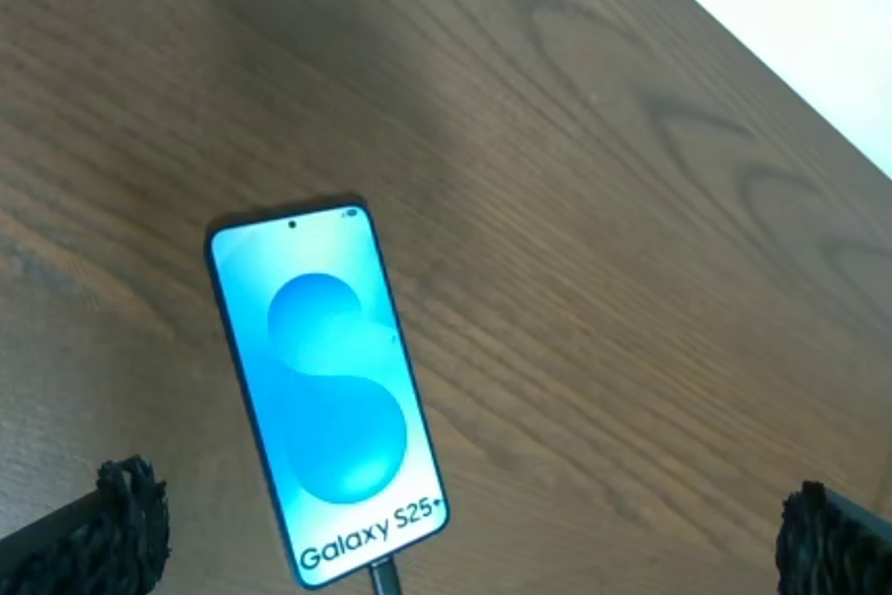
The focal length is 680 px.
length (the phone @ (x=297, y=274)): 160 millimetres.
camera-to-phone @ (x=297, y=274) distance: 292 millimetres.
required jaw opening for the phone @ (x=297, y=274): 73 millimetres.
